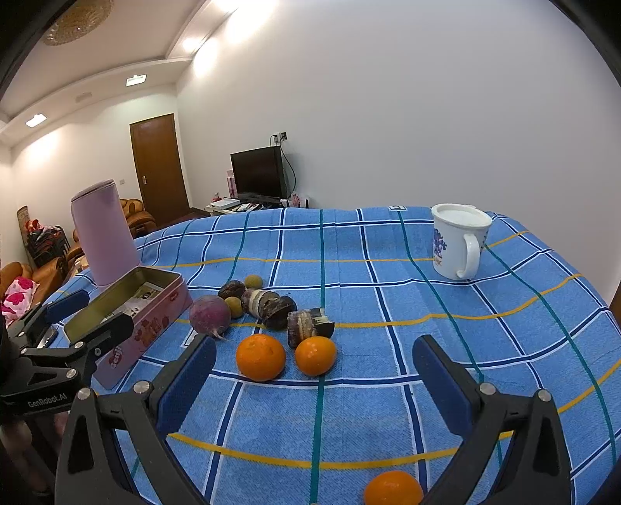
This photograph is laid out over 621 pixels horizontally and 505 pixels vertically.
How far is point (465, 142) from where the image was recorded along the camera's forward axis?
88.5cm

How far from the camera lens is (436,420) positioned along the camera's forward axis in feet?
0.47

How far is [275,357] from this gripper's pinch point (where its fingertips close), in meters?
0.09

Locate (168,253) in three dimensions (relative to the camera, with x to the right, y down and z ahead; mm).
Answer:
(-329, -32, 466)

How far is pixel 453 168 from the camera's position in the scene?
1.00 meters

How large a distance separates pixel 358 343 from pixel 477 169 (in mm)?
1166

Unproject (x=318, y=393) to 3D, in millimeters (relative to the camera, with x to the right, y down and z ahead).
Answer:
(4, 111, 189)

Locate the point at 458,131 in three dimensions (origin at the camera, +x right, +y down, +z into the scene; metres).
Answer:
(0.725, -0.681, 0.884)

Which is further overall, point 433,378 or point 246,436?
point 246,436

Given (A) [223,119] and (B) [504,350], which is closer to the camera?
(B) [504,350]

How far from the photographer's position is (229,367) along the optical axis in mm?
221

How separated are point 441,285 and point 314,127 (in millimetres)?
1585

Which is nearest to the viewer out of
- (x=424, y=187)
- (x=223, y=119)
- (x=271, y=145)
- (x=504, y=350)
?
(x=504, y=350)

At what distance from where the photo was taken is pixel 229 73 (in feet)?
5.95

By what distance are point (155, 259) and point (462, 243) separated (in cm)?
61.1

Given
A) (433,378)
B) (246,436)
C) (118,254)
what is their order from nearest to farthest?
(433,378), (246,436), (118,254)

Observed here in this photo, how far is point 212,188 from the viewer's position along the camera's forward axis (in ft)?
9.95

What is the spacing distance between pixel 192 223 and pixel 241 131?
210.6 cm

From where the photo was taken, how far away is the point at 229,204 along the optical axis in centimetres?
221.7

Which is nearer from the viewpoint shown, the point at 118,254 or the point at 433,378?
the point at 433,378

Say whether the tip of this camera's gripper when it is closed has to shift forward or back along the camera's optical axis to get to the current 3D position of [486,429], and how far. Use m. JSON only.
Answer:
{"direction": "back", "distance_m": 0.088}

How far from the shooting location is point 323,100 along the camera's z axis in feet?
4.37

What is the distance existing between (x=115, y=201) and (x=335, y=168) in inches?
55.83

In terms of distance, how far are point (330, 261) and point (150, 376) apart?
32.0 centimetres

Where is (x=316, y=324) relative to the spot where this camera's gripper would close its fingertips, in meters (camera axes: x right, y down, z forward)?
(0.001, 0.019, 0.101)

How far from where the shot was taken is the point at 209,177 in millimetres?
3011

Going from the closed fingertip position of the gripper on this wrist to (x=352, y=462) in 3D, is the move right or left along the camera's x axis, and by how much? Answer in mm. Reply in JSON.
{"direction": "right", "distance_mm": 28}
